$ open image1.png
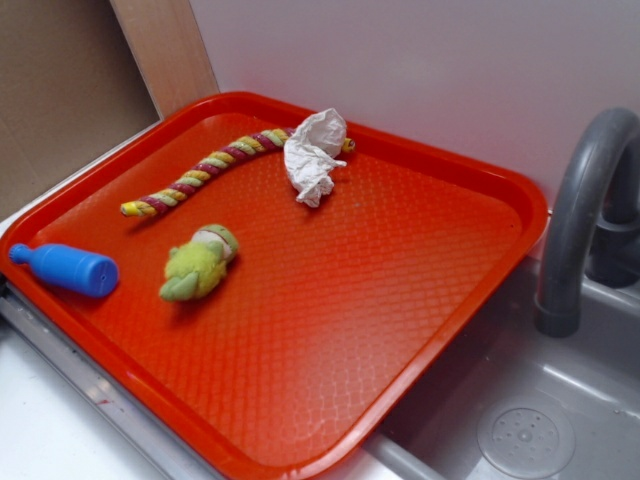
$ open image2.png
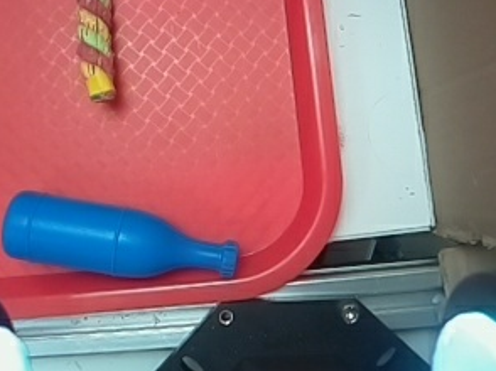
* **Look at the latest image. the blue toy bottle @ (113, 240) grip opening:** 3.3 centimetres
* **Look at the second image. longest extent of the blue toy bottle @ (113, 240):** 11.2 centimetres
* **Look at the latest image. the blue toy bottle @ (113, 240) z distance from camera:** 26.0 centimetres
